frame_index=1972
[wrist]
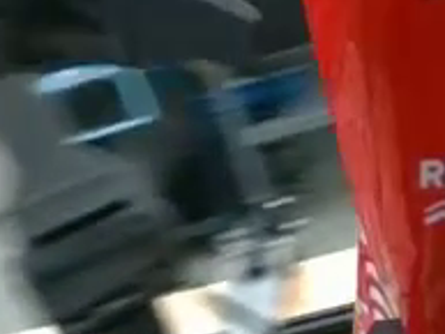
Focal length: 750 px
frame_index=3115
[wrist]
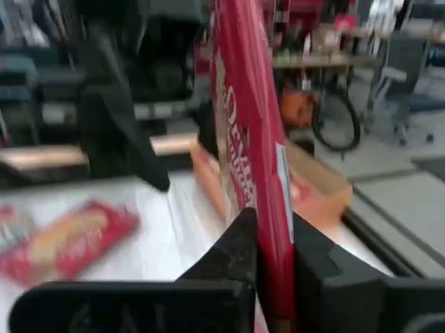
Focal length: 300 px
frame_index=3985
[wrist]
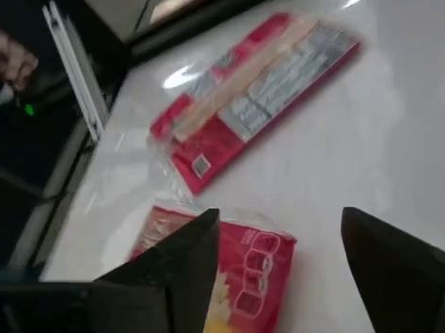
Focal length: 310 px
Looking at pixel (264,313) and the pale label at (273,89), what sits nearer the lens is pixel (264,313).
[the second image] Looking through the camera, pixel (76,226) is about 16.7 inches away.
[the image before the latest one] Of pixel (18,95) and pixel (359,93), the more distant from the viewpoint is pixel (359,93).
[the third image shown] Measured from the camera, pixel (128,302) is 1.7 inches away.
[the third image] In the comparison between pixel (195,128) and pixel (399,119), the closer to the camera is pixel (399,119).
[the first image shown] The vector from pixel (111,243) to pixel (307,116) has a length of 91.6 inches.
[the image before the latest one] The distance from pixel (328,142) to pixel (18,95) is 101.4 inches.
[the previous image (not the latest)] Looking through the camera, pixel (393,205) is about 77.9 inches away.
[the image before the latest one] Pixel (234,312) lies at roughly 1.4 inches from the camera.
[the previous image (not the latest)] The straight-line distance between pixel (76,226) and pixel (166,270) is 5.9 inches.
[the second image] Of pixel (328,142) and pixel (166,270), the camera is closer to pixel (166,270).
